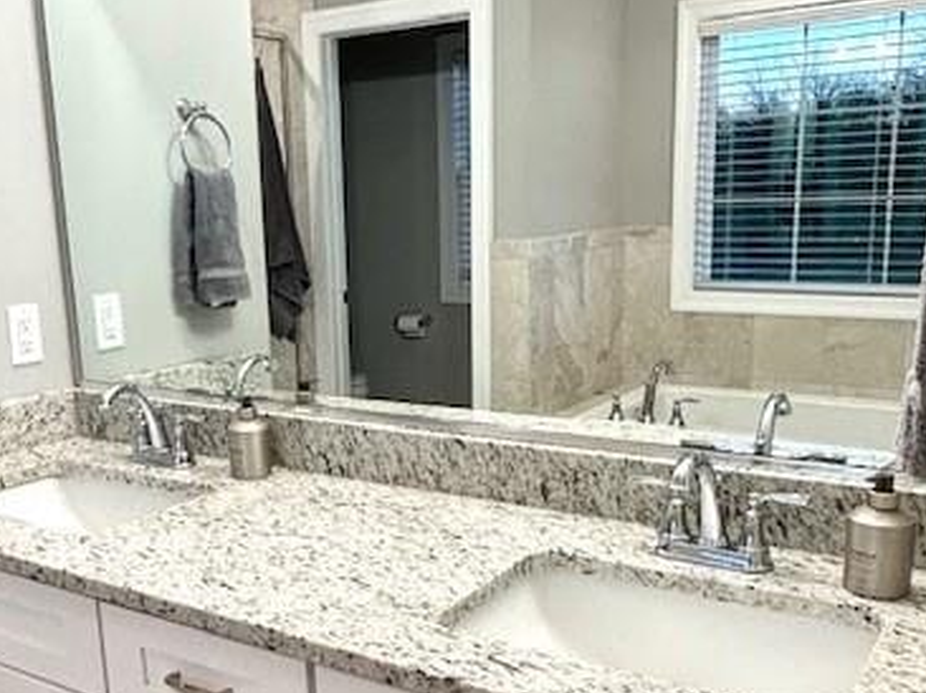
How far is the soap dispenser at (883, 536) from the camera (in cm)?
114.1
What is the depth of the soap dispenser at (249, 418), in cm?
177.1
